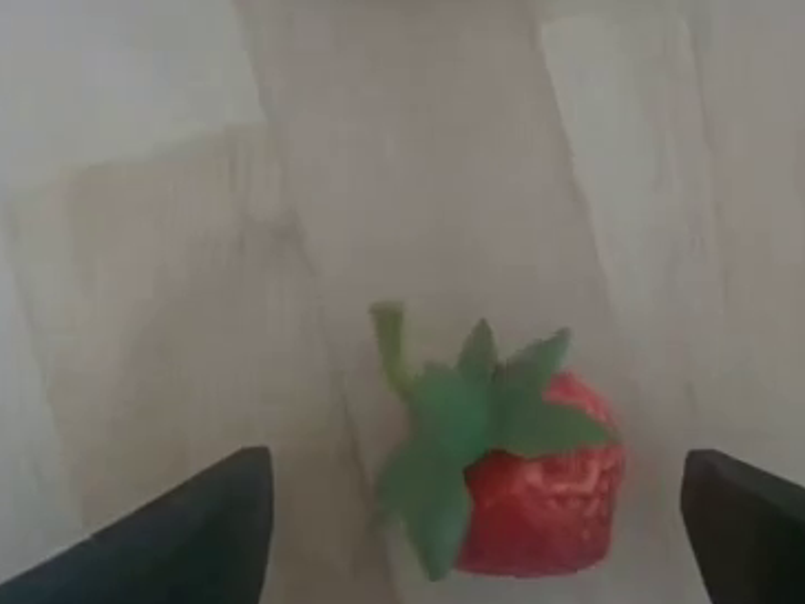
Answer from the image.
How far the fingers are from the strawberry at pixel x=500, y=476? 15 mm.
